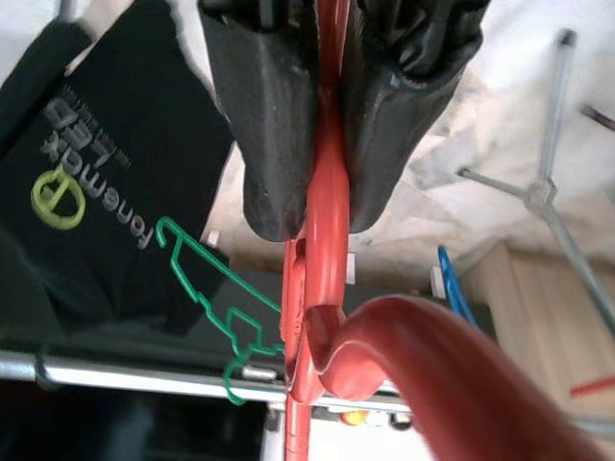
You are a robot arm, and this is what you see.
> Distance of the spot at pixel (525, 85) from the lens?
about 0.975 m
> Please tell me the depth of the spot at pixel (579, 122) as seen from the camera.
about 1.049 m
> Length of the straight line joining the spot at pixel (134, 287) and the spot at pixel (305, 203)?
about 0.568 m
